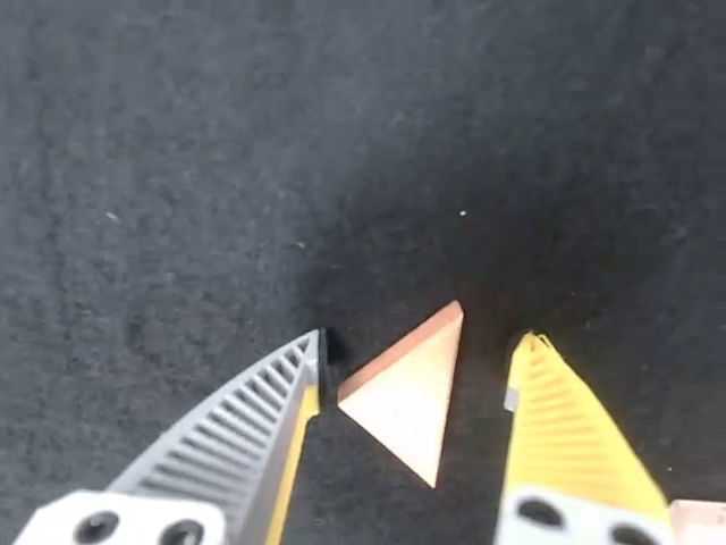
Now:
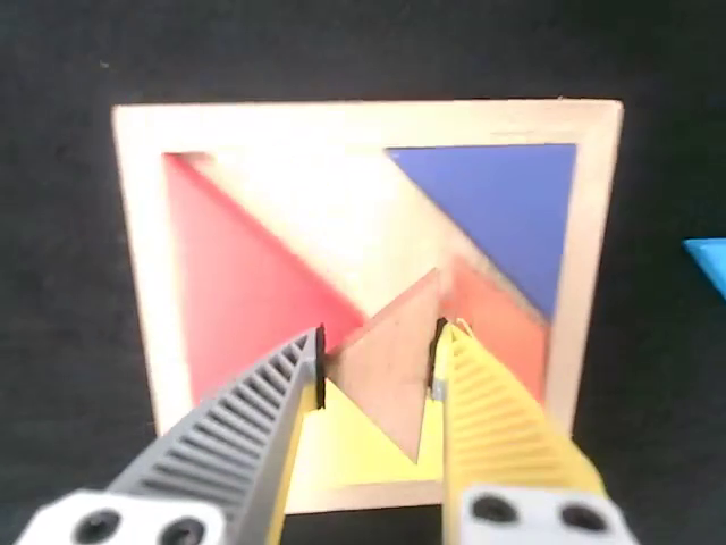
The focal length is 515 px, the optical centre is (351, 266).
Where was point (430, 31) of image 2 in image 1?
out of view
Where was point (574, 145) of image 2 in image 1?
out of view
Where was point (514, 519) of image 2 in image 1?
on the gripper
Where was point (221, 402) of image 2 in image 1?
on the gripper
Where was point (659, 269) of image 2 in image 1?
out of view
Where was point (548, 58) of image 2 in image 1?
out of view
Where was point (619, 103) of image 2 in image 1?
out of view
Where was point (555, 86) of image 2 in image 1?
out of view
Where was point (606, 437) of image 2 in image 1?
out of view
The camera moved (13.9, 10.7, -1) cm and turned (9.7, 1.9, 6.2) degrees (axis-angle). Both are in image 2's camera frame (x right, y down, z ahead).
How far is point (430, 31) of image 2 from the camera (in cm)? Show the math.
In image 1: out of view, so can't triangulate
Depth by eye ≈ 12.4 cm
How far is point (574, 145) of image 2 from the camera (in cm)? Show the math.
In image 1: out of view, so can't triangulate
Depth by eye ≈ 13.3 cm
